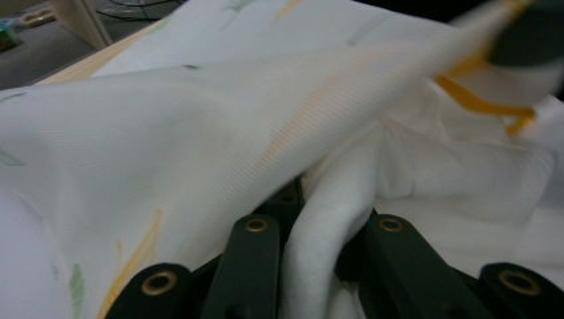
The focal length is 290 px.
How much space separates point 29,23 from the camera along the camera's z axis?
1612 millimetres

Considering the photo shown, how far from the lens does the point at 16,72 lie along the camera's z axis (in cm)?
141.1

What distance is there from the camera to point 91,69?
1.227ft

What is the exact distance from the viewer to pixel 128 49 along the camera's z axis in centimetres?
38.3

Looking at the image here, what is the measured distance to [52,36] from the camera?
1.591 metres

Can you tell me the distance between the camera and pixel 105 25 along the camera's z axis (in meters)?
1.496
